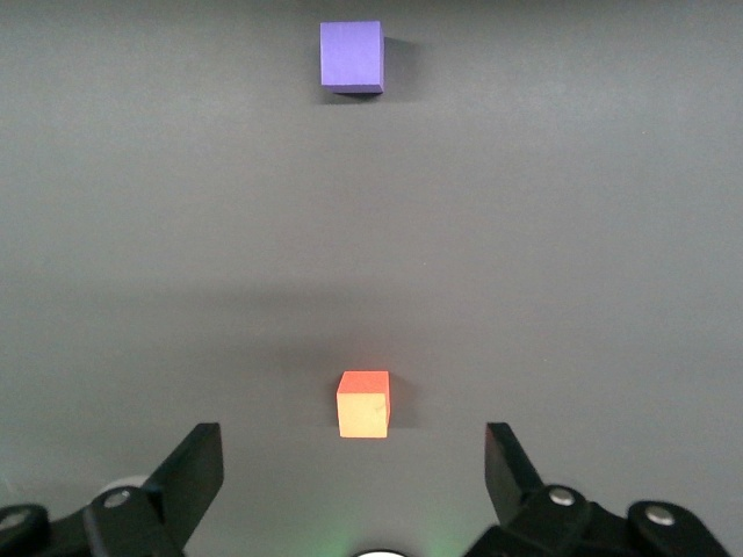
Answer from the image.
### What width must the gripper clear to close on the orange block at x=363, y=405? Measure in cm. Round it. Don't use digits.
seven centimetres

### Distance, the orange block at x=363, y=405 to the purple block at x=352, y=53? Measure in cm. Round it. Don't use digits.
forty centimetres

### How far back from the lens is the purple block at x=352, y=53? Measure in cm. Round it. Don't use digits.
forty-six centimetres

